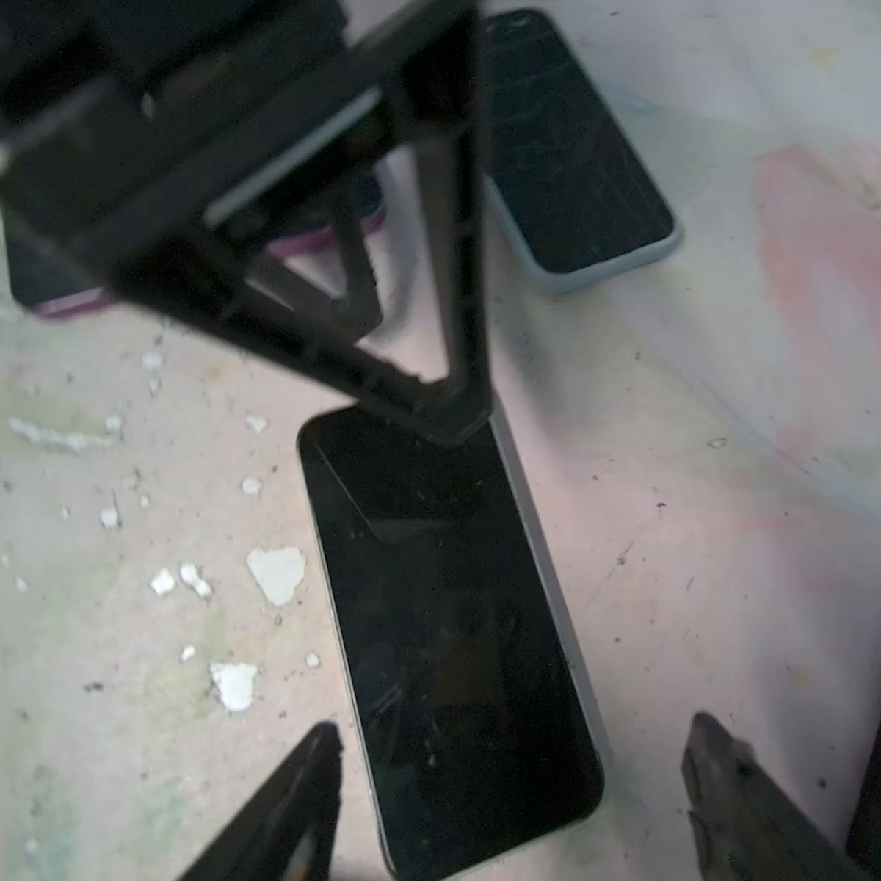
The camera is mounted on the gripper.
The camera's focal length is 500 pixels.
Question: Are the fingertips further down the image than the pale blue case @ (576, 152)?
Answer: Yes.

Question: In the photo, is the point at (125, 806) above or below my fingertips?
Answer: Below.

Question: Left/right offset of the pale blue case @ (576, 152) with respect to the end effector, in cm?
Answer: Right 4 centimeters.

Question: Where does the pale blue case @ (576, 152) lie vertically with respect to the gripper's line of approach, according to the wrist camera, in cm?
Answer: Up 10 centimeters.

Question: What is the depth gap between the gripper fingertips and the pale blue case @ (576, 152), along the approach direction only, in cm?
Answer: Approx. 20 centimeters.

